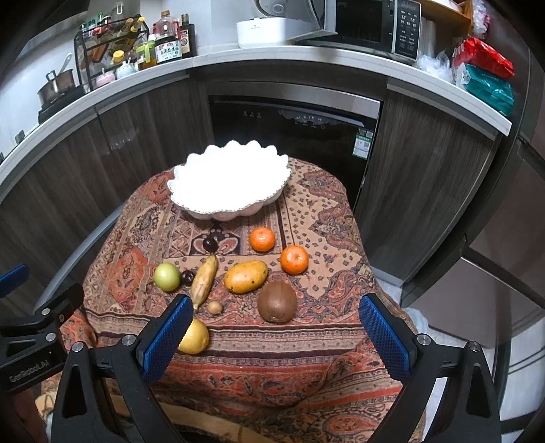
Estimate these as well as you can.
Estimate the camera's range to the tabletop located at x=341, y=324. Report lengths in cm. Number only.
29.2
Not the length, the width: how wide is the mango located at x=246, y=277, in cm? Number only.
4.8
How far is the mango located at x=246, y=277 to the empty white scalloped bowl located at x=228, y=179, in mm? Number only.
305
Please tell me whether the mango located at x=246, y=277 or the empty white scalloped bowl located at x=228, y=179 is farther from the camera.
empty white scalloped bowl
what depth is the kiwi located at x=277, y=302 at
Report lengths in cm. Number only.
27.5
